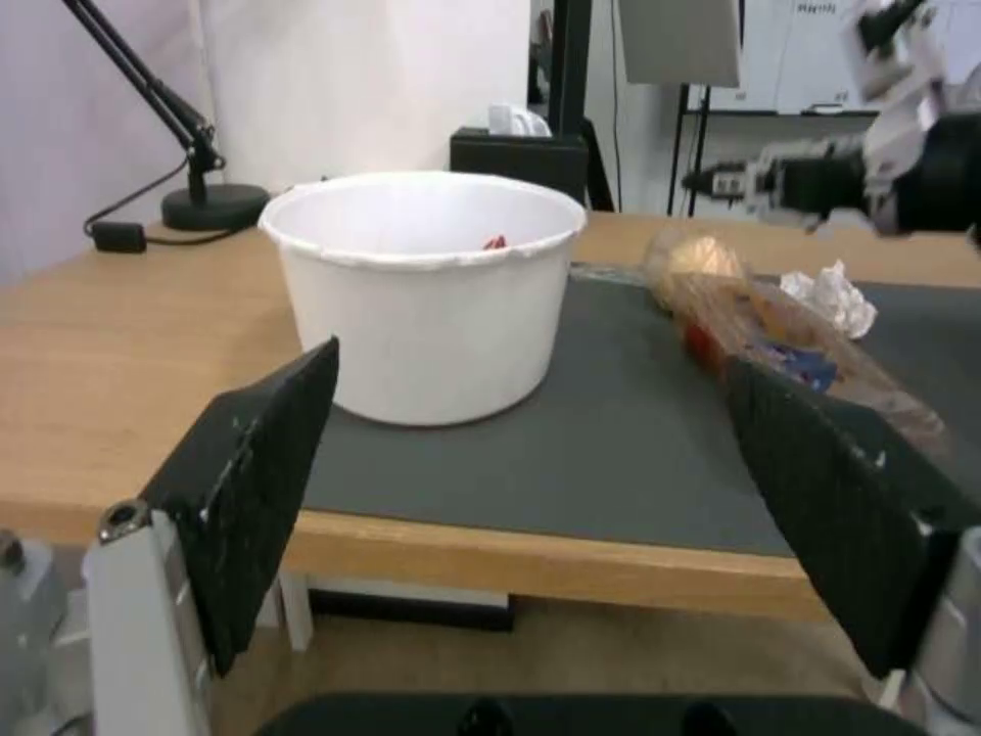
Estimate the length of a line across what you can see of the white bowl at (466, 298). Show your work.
True size ≈ 18.5 cm
Edge pixels: (290, 298), (561, 298)
Apparent size = 561 − 290 = 271 px
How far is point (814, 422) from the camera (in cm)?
9.3
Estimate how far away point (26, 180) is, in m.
0.871
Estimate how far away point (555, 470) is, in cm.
32.1
